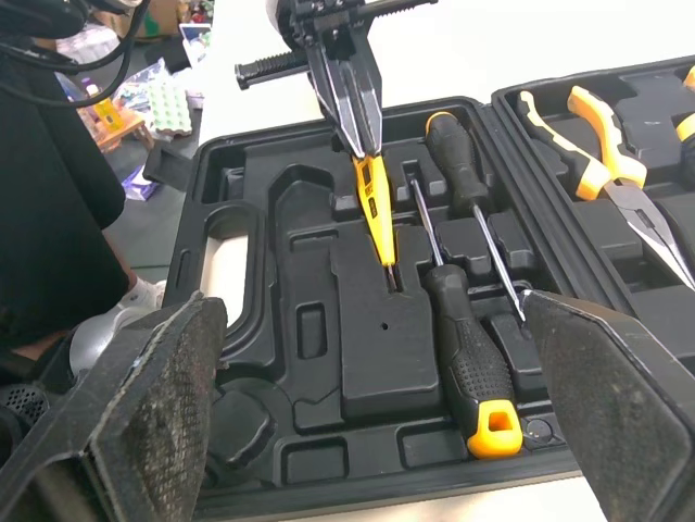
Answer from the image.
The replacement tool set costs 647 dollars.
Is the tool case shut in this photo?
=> No, it's open
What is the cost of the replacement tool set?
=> 647 dollars
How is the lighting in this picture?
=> The scene is brightly lit, with the white table surface looking washed out.
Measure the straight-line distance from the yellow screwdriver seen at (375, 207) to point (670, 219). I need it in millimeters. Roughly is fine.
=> 141 mm.
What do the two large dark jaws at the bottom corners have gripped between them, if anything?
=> Nothing; they're open
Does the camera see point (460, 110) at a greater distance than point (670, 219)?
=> Yes.
